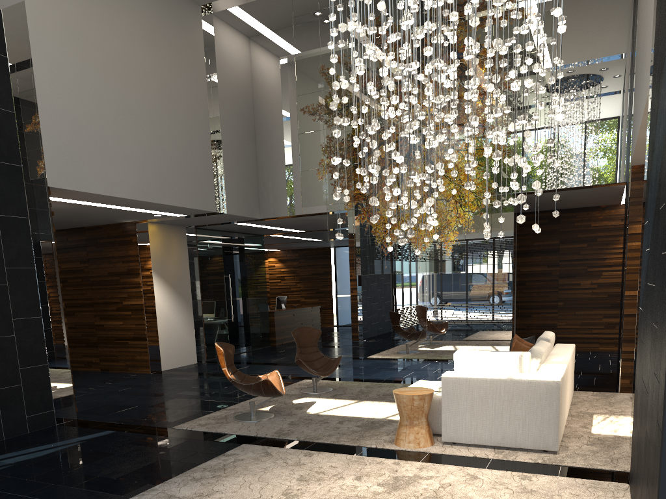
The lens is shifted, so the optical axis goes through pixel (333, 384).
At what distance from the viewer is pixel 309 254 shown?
19970 mm

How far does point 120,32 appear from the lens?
7.42 m

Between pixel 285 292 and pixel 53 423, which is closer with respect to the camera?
pixel 53 423

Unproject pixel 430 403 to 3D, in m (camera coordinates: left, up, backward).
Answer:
(-0.91, -0.18, -5.24)

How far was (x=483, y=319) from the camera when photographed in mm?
9157

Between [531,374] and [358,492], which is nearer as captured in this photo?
[358,492]

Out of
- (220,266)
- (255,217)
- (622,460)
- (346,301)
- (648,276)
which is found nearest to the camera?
(648,276)

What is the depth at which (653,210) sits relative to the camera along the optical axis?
3111 mm

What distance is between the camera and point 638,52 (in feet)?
19.6

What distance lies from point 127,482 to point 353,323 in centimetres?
619

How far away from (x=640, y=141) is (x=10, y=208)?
6.59 m

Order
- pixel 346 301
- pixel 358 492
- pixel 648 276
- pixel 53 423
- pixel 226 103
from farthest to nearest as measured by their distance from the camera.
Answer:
pixel 346 301, pixel 226 103, pixel 53 423, pixel 358 492, pixel 648 276

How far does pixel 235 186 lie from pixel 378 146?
9.07 feet

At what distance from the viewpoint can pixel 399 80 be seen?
8.16m

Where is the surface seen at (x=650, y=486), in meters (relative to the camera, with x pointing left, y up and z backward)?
(-1.45, -0.47, -2.56)

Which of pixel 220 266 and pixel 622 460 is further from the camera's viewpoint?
pixel 220 266

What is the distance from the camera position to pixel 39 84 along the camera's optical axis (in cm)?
641

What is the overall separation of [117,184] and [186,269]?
4003mm

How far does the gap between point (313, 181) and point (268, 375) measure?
3.84 m

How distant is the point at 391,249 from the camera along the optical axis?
3.67 metres

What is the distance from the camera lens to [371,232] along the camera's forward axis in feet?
28.7

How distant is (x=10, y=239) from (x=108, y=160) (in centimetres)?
186

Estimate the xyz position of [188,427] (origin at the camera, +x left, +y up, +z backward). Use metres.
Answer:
(1.64, -0.49, -6.37)
